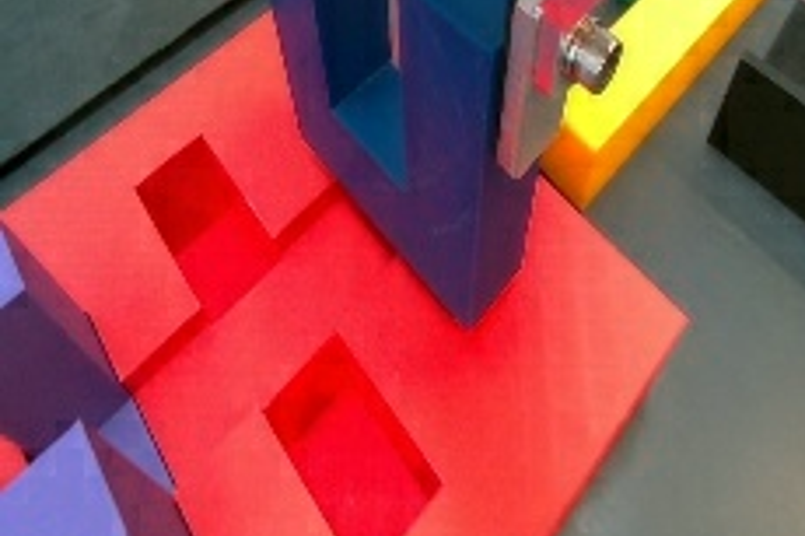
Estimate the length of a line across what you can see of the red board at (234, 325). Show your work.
Real size: about 23.9 cm
Edge pixels: (34, 193), (551, 534)
Apparent size = sqrt((551 - 34)^2 + (534 - 193)^2) = 619 px
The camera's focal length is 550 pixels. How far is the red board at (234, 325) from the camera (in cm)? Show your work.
Distance = focal length * real size / apparent size = 550 * 23.9 / 619 = 21.2 cm
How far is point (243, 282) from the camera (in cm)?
26.8
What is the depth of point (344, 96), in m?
0.205
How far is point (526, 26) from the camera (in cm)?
11.4
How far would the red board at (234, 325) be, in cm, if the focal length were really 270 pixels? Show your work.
Distance = focal length * real size / apparent size = 270 * 23.9 / 619 = 10.4 cm
